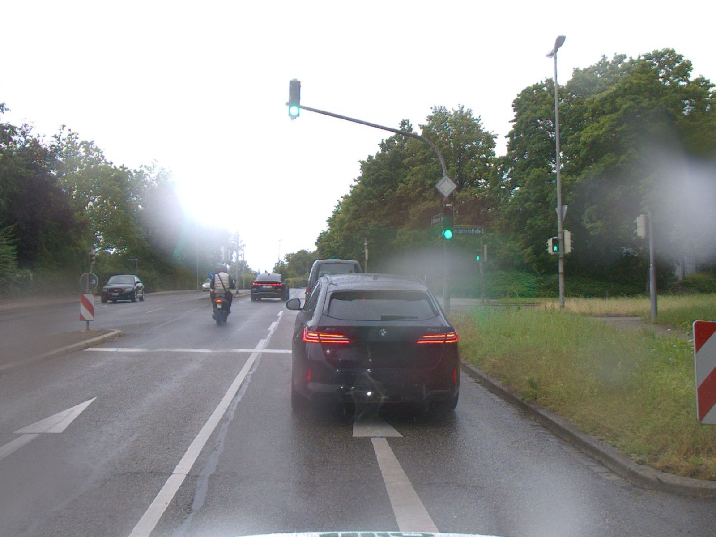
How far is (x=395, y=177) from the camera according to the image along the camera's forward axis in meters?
71.8

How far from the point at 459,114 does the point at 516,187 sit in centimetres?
899

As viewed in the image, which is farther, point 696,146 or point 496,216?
point 496,216

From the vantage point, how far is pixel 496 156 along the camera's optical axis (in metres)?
61.2

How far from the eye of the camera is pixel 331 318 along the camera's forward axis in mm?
7216

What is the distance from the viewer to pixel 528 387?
28.2 feet

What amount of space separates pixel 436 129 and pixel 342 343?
5273cm

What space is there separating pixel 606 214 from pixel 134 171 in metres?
49.8

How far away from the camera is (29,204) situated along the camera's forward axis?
35.9m

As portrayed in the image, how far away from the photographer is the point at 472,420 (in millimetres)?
7248

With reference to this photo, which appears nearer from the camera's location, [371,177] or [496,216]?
[496,216]

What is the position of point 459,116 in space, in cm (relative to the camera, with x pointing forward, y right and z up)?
(5871, 821, 1172)

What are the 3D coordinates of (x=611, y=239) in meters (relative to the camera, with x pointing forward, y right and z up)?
(46.15, 16.02, 1.75)

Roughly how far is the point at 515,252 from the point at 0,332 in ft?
120

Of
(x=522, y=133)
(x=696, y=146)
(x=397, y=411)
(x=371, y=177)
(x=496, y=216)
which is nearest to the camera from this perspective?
(x=397, y=411)

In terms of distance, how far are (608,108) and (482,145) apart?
18.3 metres

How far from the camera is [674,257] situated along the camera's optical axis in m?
50.0

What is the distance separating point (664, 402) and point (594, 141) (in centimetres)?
3836

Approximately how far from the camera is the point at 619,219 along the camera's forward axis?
4208cm

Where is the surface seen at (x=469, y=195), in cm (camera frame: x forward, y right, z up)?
(5526, 846, 531)

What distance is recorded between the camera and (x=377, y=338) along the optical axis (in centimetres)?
723

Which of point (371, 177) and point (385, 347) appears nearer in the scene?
point (385, 347)

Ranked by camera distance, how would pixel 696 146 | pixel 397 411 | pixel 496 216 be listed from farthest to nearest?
pixel 496 216 > pixel 696 146 > pixel 397 411
